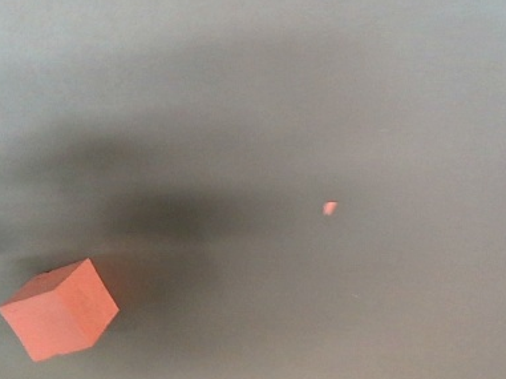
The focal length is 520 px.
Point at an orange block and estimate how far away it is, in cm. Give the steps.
Position in the image: (60, 307)
Endpoints: (19, 337), (106, 286)
Span in the image = sqrt((106 - 19)**2 + (337 - 286)**2) = 101 px
Actual span ~ 8.3 cm
Depth = focal length * actual span / span in the image = 520 * 8.3 / 101 = 42.7 cm
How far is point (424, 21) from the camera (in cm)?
36.0
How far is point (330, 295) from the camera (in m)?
0.459
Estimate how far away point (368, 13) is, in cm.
36.3
